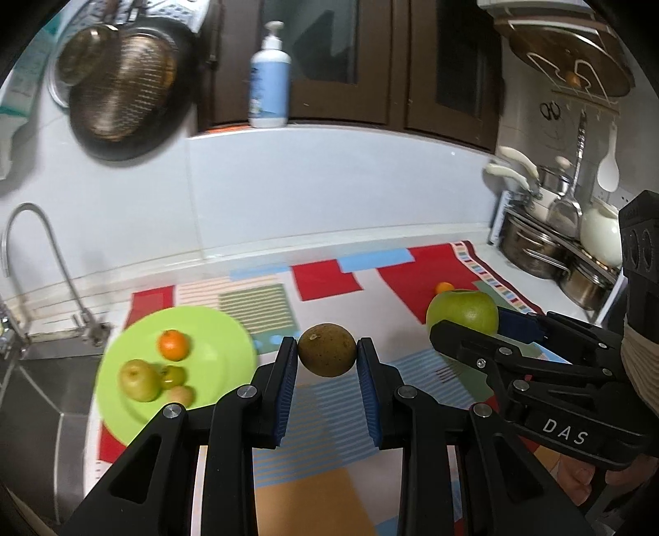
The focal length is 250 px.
### Which one is less deep in the scene, the plate at pixel [223, 330] or the pots at pixel [531, 243]?
A) the plate
B) the pots
A) the plate

### How far off is pixel [375, 106] from whoever took this picture?
A) 28.8 cm
B) 41.1 cm
C) 58.7 cm
D) 83.9 cm
B) 41.1 cm

### What's the distance to the brown fruit at pixel [328, 349] from the camera position?
A) 35.7 cm
B) 16.8 cm
C) 11.5 cm
D) 24.5 cm
C) 11.5 cm

